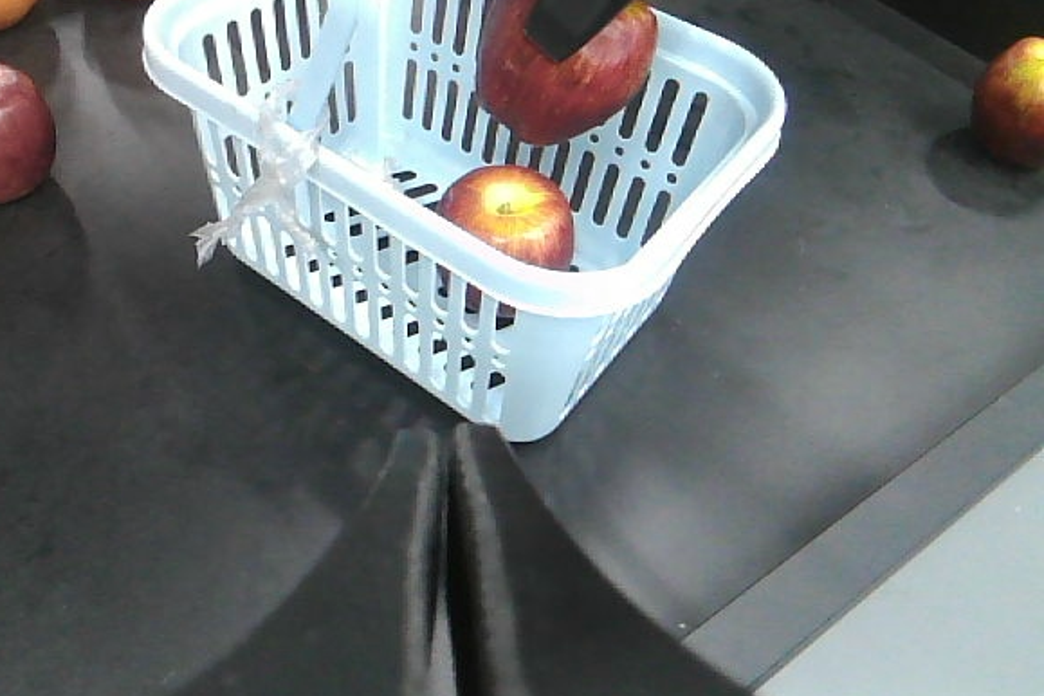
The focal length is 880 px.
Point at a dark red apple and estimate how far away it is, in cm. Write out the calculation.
Location: (1010, 87)
Opposite edges: (1007, 47), (1007, 163)
Size in pixels = 163 − 47 = 116 px
Actual size ≈ 7.6 cm
Depth = focal length × actual size / size in pixels = 880 × 7.6 / 116 = 57.7 cm
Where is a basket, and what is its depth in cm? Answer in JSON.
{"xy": [388, 274], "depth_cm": 40.2}
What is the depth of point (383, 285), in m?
0.413
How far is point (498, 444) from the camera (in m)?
0.106
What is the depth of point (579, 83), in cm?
37.2
